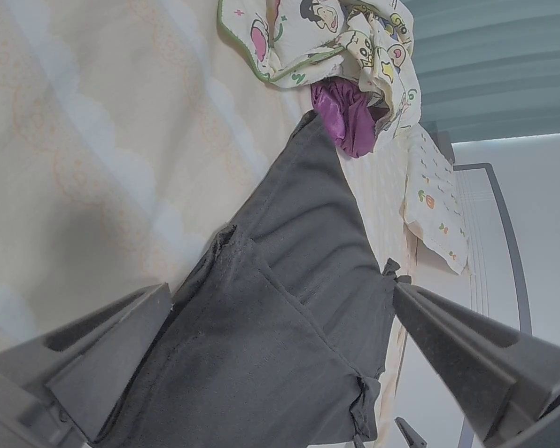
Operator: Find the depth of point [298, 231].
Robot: 21.1 centimeters
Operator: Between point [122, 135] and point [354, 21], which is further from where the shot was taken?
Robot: Point [354, 21]
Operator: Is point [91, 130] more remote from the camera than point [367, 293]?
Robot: No
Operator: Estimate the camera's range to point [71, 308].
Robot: 8.1 centimeters
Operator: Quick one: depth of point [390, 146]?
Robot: 62.2 centimeters
